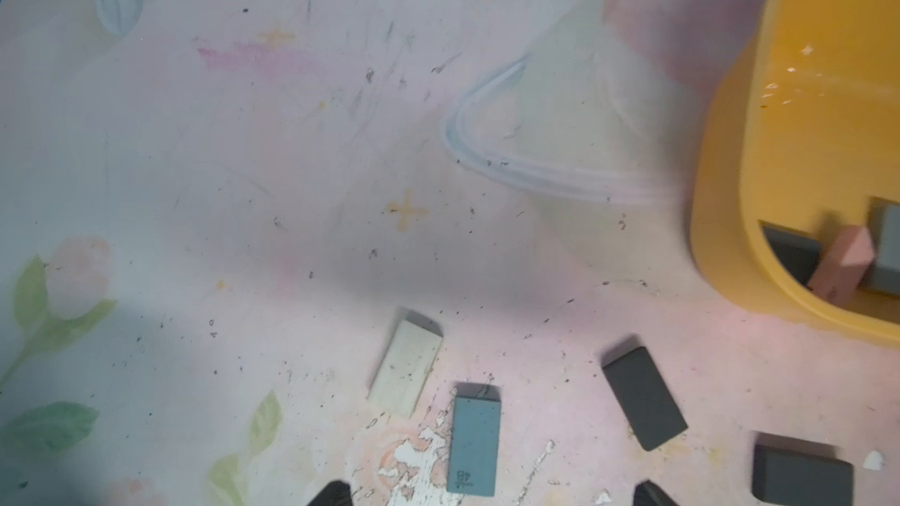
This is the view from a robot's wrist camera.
<question>wrist camera: gripper needs up or down to point at the dark grey eraser located at (804, 481)?</question>
<answer>Down, as the camera sees it.</answer>
<question>How much reach is still needed along the approach axis to get level with the dark grey eraser located at (804, 481)?</question>
<answer>5.8 centimeters along the approach axis.</answer>
<question>From fingertips to the pink eraser located at (844, 263), what's the distance?</question>
<answer>About 20.6 centimeters straight-line.</answer>
<question>find the forward offset of the grey-blue eraser located at (478, 414) from the fingertips along the gripper's axis</question>
<answer>7.6 centimeters along the approach axis.</answer>
<question>If the gripper were to line up with the dark grey eraser located at (804, 481), would it shift left or right?</question>
<answer>It's right for the dark grey eraser located at (804, 481).</answer>
<question>how far sideways is the grey-blue eraser located at (478, 414) from the tool tip</question>
<answer>My estimate is 1.0 centimeters left.</answer>
